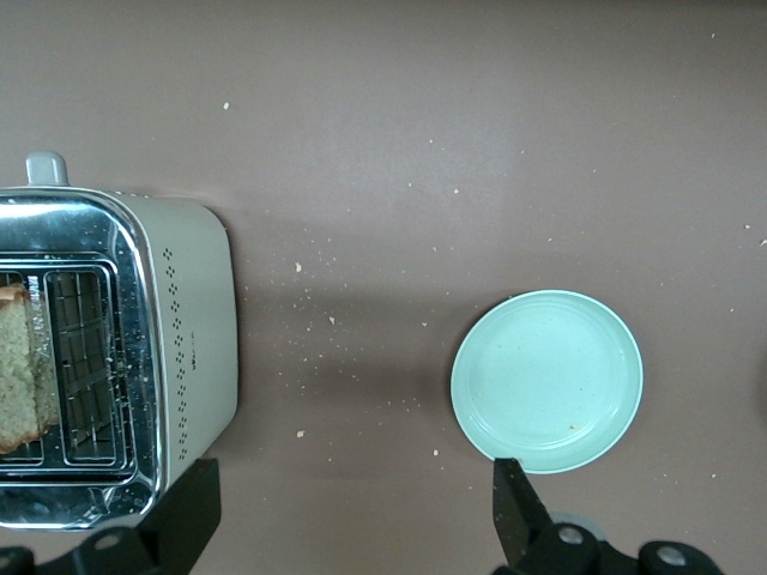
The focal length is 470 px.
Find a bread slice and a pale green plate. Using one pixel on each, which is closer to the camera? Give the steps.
Bread slice: at (28, 382), depth ≈ 31.3 cm
Pale green plate: at (547, 383), depth ≈ 49.8 cm
Compare the depths: 31.3 < 49.8
Answer: bread slice
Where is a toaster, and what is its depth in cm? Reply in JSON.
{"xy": [124, 274], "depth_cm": 30.6}
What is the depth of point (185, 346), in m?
0.361
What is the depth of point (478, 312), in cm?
49.2
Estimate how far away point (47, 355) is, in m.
0.319
